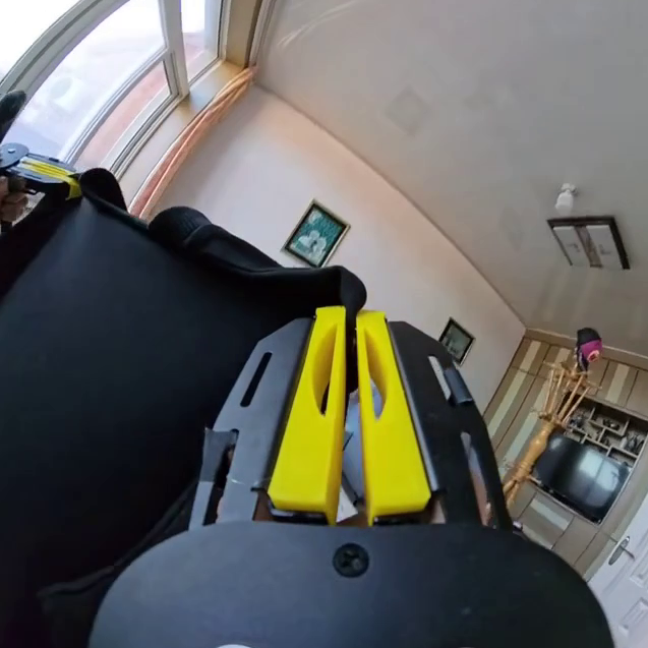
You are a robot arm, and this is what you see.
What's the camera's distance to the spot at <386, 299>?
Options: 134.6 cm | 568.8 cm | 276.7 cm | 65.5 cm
276.7 cm
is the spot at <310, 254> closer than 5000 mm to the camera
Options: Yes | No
Yes
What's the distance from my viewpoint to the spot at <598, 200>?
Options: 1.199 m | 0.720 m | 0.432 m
1.199 m
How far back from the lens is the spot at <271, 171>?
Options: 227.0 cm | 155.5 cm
227.0 cm
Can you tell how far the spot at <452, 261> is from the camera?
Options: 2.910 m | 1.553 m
2.910 m
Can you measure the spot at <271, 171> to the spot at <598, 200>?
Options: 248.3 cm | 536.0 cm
248.3 cm
